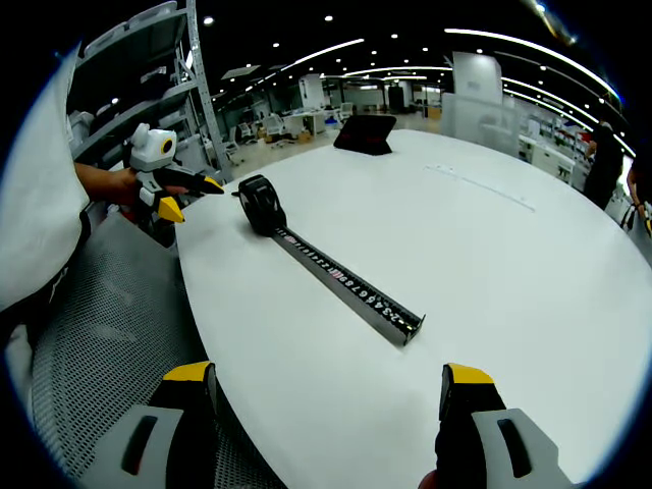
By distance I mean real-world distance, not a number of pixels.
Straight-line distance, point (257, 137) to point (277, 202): 5545 mm.
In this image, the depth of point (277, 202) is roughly 314 mm.
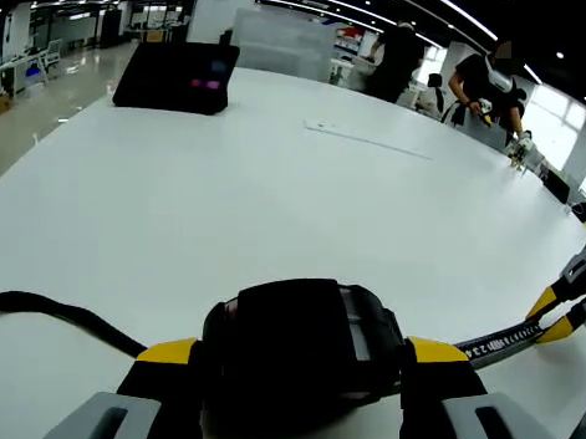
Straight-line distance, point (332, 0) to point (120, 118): 6603 mm.
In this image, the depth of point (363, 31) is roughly 4918 mm.
